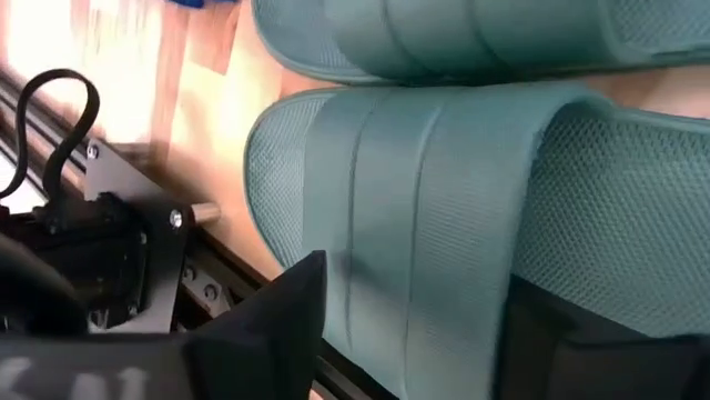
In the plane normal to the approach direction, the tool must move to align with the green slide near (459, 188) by 0.5 in right and 1.2 in up.
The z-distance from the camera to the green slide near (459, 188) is 3.2 in.
